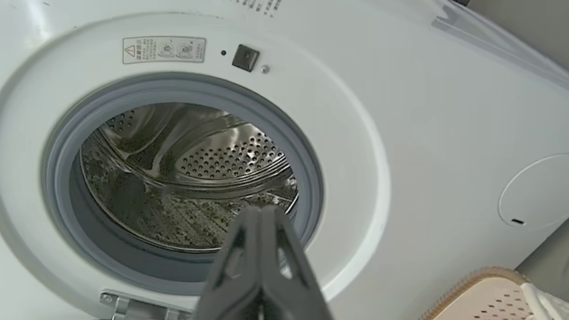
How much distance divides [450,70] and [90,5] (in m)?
0.34

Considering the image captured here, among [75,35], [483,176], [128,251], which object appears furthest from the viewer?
[128,251]

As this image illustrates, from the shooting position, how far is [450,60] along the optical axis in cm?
44.6

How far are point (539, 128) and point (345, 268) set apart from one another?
0.934ft

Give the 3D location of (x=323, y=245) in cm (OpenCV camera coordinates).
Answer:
(5.0, 11.3, 58.8)

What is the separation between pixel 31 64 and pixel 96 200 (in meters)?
0.22

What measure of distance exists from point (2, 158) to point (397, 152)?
1.440 ft

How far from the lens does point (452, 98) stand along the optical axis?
0.47 meters

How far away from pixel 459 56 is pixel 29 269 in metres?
0.57

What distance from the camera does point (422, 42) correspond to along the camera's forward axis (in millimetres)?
434

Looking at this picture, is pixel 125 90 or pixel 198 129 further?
pixel 198 129

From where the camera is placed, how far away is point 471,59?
44.7 cm

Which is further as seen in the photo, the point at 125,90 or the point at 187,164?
the point at 187,164

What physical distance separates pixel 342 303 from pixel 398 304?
8.3cm

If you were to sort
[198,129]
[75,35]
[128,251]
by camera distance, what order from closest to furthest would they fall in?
[75,35]
[128,251]
[198,129]

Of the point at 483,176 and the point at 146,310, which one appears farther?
the point at 146,310

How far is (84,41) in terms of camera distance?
0.42 m

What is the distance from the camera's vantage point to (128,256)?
24.20 inches

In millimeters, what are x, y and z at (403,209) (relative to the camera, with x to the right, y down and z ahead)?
(139, 59, 541)

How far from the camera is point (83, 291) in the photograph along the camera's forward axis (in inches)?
24.26

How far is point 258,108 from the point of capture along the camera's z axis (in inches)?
18.70

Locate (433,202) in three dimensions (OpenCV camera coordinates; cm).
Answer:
(17.5, 5.1, 54.1)

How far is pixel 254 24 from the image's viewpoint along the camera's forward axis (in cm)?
41.0
